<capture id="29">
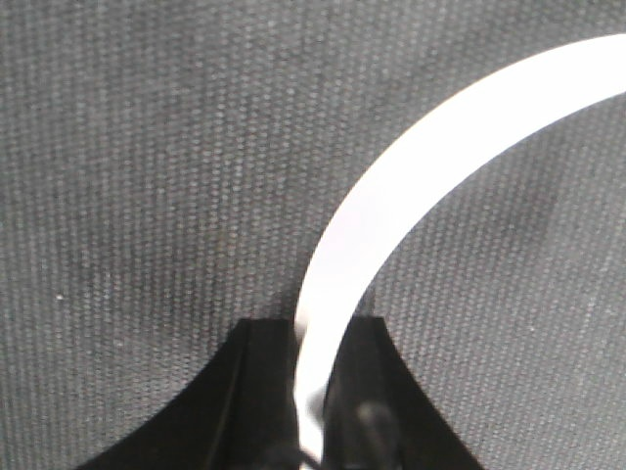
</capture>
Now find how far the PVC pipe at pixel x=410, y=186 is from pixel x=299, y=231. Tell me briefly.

~0.026 metres

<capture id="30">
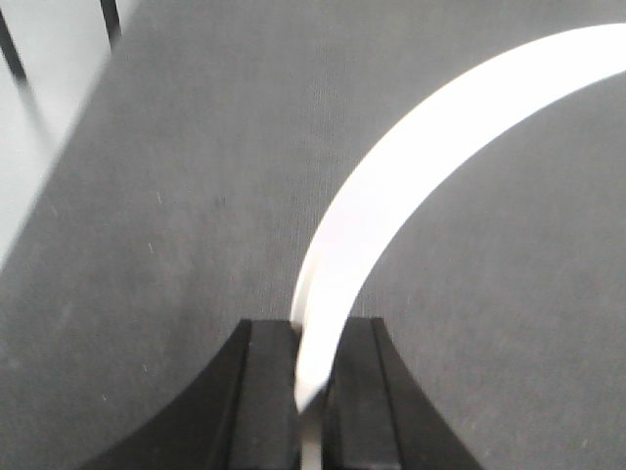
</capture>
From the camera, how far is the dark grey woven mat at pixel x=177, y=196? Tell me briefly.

I'd estimate 0.387 metres.

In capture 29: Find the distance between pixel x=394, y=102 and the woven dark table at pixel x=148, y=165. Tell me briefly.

About 0.058 metres.

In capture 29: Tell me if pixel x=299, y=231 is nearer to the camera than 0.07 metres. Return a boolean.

False

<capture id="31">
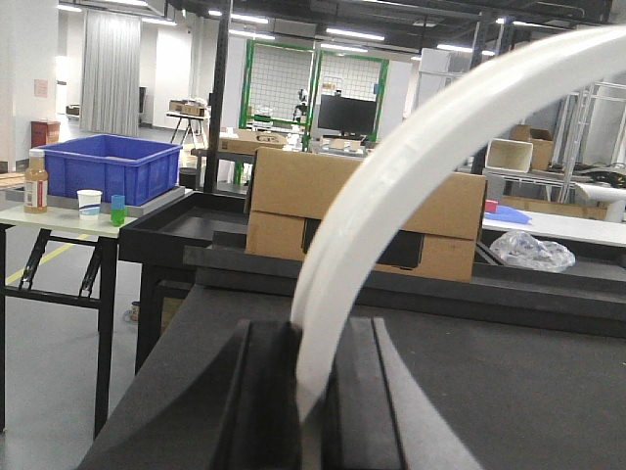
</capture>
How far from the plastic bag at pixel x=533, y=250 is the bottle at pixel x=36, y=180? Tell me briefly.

Roughly 1.706 metres.

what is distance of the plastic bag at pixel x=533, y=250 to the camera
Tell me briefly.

Roughly 1.797 metres from the viewpoint.

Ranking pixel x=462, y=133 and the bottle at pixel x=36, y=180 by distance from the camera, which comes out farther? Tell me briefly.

The bottle at pixel x=36, y=180, by depth.

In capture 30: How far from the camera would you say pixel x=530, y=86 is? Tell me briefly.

0.087 metres.

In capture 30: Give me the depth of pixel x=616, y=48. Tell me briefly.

0.089 metres or so.

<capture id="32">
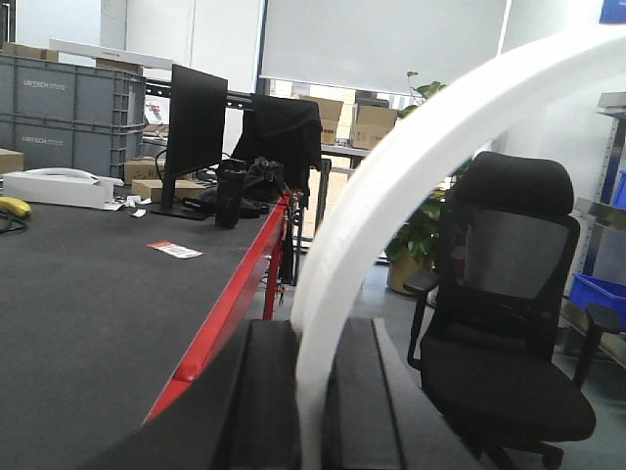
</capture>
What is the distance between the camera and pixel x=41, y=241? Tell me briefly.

Estimated at 1.113 metres.

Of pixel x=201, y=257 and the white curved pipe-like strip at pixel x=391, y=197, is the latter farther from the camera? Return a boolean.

False

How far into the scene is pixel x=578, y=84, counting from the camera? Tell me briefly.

0.082 metres.

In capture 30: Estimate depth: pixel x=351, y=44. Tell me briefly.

Close to 0.532 metres.

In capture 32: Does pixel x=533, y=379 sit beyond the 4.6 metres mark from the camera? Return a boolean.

False

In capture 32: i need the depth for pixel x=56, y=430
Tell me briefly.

Its depth is about 0.537 metres.

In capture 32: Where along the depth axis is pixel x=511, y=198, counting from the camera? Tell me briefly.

It's 2.244 metres away.

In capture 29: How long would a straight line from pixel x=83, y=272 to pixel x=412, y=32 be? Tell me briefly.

Roughly 0.097 metres.

